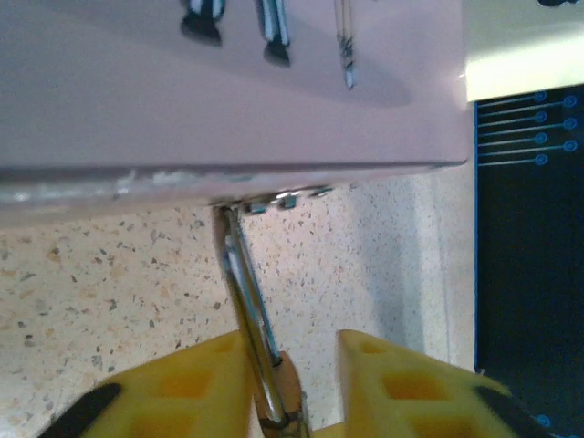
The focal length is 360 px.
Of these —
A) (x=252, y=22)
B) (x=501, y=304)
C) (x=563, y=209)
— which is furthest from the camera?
(x=501, y=304)

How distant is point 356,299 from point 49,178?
0.789 ft

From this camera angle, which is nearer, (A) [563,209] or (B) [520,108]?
(A) [563,209]

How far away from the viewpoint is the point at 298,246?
201 mm

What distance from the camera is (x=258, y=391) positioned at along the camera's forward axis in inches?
3.32

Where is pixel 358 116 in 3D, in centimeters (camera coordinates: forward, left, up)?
(7.6, -1.4, 2.2)

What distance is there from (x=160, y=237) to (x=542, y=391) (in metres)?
0.68

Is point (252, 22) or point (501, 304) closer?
point (252, 22)

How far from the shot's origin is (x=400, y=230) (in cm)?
32.1

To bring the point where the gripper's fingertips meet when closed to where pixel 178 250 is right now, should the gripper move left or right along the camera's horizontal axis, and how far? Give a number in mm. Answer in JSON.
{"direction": "left", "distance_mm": 46}

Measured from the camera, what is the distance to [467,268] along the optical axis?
0.54 m

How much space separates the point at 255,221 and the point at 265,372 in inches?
3.81

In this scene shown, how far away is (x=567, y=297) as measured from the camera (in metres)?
0.56

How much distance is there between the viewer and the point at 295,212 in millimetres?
199

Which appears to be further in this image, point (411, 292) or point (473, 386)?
point (411, 292)

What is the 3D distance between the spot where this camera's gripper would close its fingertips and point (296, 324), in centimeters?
10.8

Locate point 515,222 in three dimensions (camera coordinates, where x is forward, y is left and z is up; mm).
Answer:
(608, -385, -6)

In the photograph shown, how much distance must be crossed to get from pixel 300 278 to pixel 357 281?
0.07 metres

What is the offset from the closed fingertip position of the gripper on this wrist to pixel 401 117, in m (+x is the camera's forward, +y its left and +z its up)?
(0.001, -0.028, 0.061)

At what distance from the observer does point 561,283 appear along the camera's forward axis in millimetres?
562

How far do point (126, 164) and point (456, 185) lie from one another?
51.7 cm

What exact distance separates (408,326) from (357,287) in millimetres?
115

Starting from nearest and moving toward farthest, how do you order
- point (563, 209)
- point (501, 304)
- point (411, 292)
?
1. point (411, 292)
2. point (563, 209)
3. point (501, 304)

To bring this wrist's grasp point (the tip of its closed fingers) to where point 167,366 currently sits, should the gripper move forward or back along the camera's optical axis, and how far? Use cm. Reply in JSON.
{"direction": "back", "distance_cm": 2.3}

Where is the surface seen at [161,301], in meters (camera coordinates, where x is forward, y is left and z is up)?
(0.133, 0.049, -0.031)

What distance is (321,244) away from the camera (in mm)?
220

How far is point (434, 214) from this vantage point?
405 millimetres
